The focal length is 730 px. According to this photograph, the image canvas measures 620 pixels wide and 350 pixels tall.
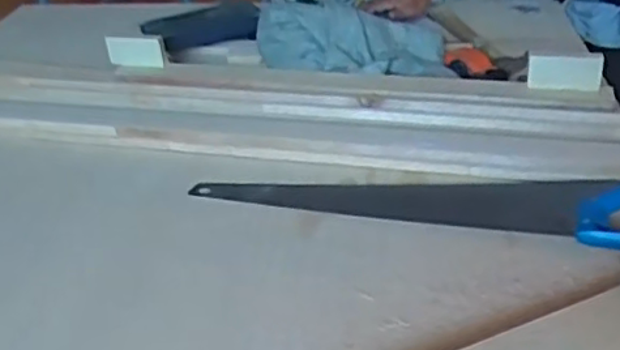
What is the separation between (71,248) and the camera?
2.779 feet

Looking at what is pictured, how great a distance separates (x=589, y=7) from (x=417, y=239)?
0.76 meters

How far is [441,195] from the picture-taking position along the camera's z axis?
35.97 inches

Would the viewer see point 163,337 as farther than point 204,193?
No

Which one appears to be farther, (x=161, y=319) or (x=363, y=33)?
(x=363, y=33)

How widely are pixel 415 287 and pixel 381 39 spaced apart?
495 millimetres

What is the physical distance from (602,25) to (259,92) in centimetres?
69.9

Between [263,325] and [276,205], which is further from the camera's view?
[276,205]

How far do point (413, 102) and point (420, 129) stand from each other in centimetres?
5.6

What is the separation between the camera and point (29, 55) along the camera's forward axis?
1.34 meters

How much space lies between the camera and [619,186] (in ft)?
2.90

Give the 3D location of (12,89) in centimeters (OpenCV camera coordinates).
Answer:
(-46.7, -13.4, 115.2)

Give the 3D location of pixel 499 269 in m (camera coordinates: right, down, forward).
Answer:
(0.202, 0.101, 0.782)

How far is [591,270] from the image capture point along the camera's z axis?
780 millimetres

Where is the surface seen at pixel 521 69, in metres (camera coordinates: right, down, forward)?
(0.346, -0.172, 1.188)

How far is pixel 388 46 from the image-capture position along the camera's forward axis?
44.73 inches

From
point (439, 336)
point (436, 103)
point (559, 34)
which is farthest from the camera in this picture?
point (559, 34)

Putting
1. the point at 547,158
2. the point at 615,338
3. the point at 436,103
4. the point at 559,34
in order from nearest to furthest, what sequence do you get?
the point at 615,338 → the point at 547,158 → the point at 436,103 → the point at 559,34

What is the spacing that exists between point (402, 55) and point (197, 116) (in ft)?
1.09

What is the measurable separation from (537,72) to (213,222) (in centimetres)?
50.2

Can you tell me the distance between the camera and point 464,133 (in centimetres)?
98.4

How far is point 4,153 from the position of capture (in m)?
1.03

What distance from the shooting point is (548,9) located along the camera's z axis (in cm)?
141.9
